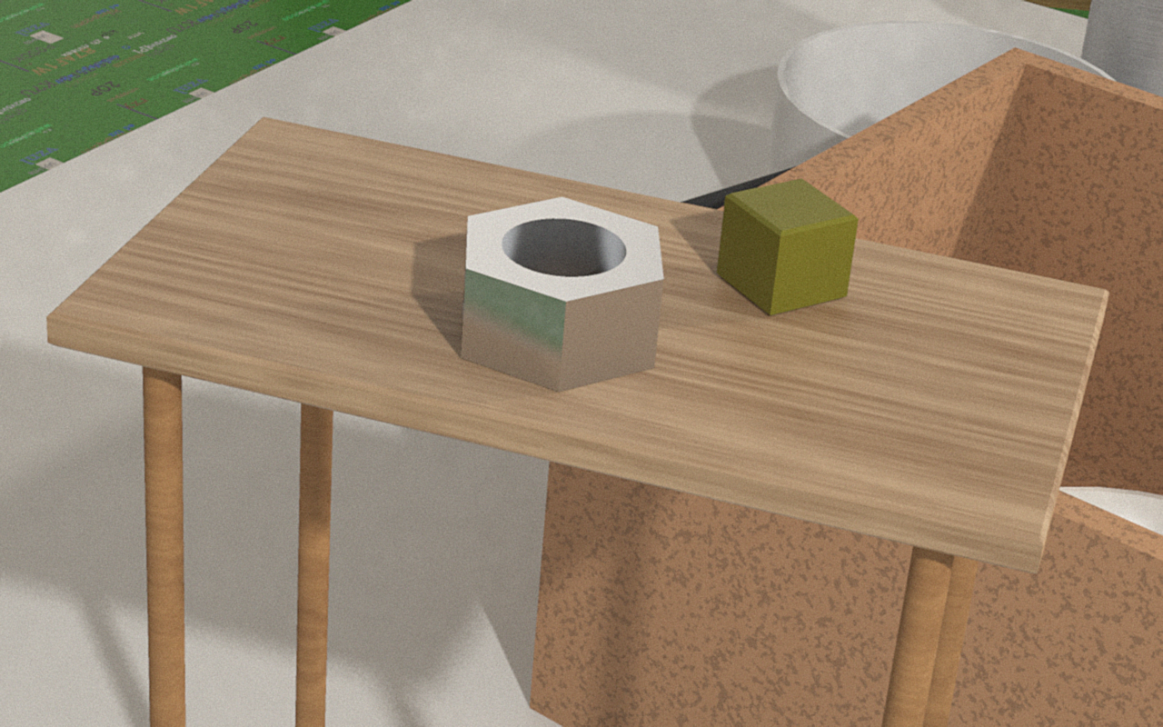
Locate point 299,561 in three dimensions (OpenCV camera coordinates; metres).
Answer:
(-0.072, 0.050, 0.609)

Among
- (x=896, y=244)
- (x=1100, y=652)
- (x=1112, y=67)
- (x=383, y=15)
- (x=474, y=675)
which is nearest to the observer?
(x=1100, y=652)

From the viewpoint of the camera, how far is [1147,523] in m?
0.94

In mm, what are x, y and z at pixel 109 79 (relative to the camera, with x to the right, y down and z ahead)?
(-635, -382, 3232)

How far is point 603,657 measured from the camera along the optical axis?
828 millimetres

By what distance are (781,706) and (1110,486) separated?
0.942 ft

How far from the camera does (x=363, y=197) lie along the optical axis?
0.53 metres

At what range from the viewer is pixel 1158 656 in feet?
2.24

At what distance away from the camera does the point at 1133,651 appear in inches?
27.06

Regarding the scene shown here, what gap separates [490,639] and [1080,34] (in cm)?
72.8

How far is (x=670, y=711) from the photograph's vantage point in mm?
817

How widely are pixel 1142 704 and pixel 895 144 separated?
283 millimetres

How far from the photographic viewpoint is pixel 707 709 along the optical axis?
0.81m

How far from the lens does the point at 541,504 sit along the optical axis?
0.98m

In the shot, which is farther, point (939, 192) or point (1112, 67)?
point (1112, 67)

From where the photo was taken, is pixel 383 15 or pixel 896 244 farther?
pixel 383 15

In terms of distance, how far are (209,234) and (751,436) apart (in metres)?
0.13
